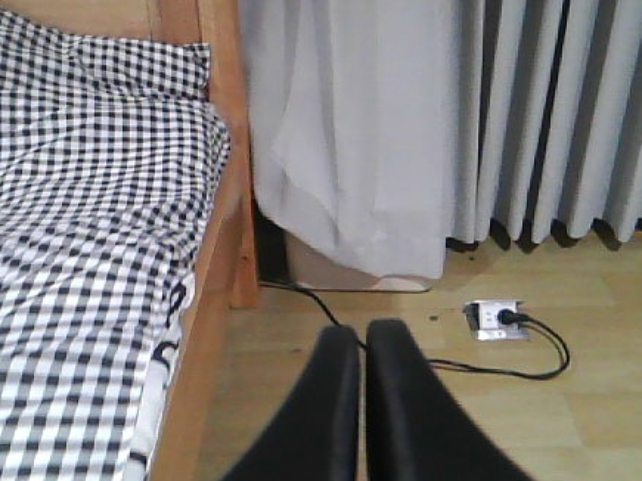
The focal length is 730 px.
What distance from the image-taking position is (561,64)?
4.874ft

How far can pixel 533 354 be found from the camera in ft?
4.714

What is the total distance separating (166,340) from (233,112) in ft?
2.156

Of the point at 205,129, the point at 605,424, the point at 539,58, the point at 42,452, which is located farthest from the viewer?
the point at 539,58

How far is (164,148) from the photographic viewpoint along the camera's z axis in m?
1.111

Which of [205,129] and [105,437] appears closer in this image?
[105,437]

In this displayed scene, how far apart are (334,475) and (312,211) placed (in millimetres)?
1375

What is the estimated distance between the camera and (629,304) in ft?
5.338

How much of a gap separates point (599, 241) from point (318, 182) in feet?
2.727

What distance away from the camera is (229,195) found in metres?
1.263

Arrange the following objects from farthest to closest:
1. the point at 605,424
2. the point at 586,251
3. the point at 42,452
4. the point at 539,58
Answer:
the point at 586,251 → the point at 539,58 → the point at 605,424 → the point at 42,452

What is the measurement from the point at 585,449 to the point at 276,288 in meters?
0.717

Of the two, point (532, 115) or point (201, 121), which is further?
point (532, 115)

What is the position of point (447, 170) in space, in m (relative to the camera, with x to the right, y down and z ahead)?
(0.253, -0.139, 1.440)

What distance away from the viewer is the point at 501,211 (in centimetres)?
172.1

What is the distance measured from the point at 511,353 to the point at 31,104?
971 millimetres

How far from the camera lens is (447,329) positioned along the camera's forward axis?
1.500 metres

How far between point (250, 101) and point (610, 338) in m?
0.896

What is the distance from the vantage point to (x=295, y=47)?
1.415 metres

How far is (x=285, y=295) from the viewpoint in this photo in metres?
1.626

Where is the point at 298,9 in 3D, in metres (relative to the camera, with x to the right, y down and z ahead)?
(-0.043, -0.443, 1.384)

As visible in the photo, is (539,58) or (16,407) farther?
(539,58)

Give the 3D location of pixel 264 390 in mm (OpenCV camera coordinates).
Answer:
(-102, 274, 1376)
